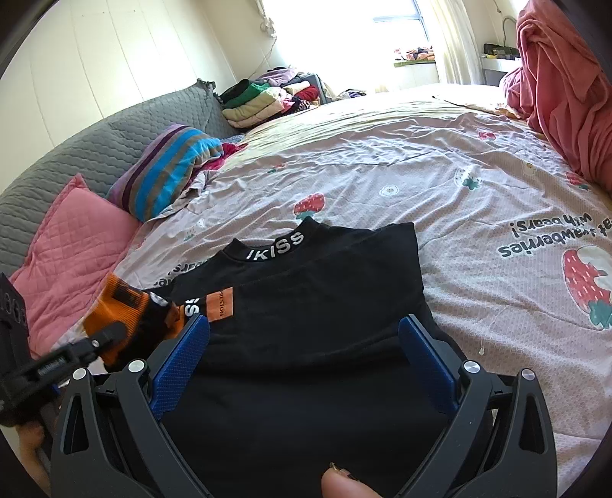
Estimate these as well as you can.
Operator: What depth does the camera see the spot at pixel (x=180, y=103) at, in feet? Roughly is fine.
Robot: 4 ft
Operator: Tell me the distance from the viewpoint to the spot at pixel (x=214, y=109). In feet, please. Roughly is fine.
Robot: 5 ft
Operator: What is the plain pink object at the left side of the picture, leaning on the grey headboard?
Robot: A pillow
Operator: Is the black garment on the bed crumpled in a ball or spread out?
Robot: It is spread out on the bed.
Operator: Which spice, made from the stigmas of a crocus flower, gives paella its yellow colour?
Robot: Saffron
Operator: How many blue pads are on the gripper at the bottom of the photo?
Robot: Two
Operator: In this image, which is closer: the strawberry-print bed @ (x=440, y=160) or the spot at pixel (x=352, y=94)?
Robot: the strawberry-print bed @ (x=440, y=160)
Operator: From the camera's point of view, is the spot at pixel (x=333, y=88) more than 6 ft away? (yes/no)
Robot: yes
